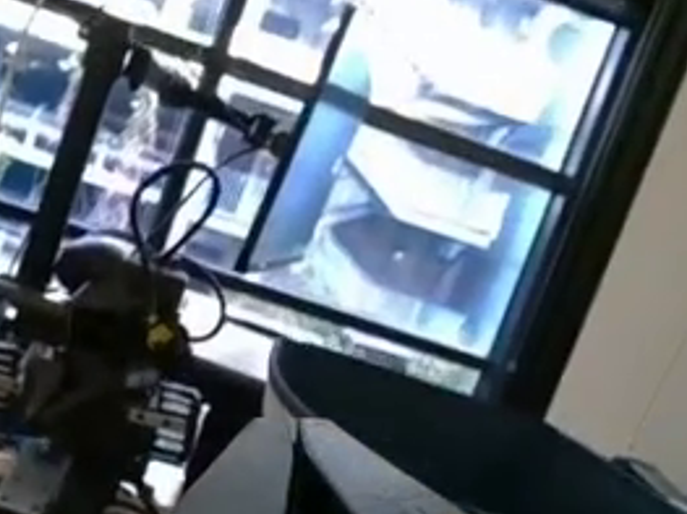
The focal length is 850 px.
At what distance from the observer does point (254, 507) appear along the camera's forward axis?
75 millimetres

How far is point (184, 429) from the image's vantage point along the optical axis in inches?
25.71

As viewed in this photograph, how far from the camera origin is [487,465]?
772 mm

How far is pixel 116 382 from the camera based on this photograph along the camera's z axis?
0.619m

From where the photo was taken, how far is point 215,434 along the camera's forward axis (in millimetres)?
1139
